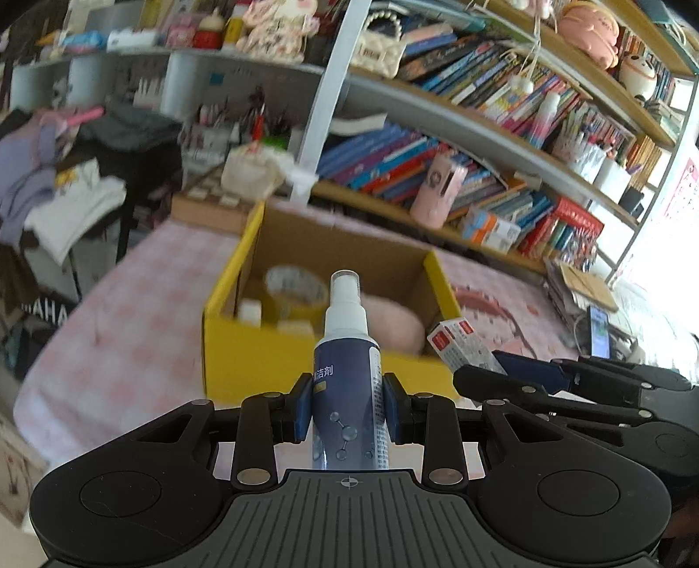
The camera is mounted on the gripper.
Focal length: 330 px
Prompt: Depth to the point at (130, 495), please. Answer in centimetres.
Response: Close to 4 centimetres.

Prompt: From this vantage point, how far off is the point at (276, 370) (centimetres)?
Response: The camera is 26 centimetres from the point at (276, 370).

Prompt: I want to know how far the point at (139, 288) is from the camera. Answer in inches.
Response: Roughly 15 inches from the viewpoint.

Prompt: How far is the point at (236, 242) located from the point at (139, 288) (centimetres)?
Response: Roughly 19 centimetres in a straight line.

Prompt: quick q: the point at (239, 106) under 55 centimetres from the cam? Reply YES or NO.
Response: NO.

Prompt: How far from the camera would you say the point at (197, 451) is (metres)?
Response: Approximately 0.07 metres.

